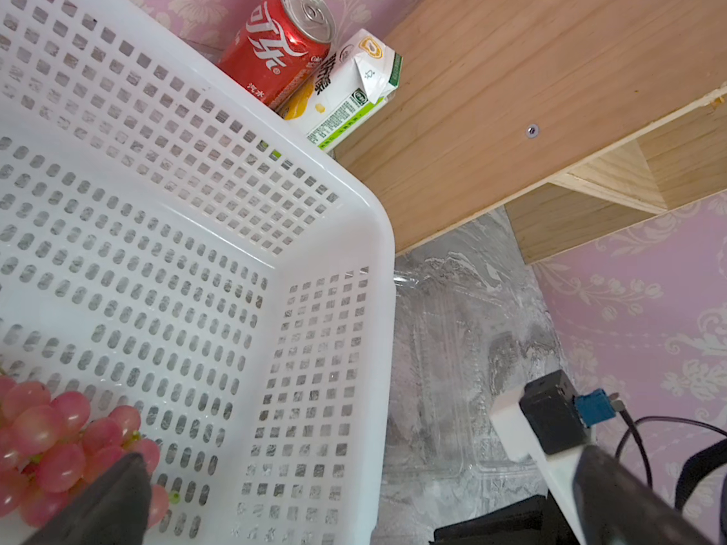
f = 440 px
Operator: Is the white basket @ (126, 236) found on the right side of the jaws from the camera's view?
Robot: no
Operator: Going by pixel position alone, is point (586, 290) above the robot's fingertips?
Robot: Yes.
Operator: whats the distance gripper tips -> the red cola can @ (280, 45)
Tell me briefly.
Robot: I estimate 313 millimeters.
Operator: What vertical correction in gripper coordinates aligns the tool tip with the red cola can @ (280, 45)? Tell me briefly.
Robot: You'd move 50 millimeters up.
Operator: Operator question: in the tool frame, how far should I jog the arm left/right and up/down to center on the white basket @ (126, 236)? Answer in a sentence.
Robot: It's 164 millimeters left and 55 millimeters down in the gripper's frame.
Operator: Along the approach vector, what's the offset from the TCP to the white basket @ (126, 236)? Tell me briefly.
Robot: The white basket @ (126, 236) is 202 millimeters ahead.
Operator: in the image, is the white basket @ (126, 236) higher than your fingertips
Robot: Yes.
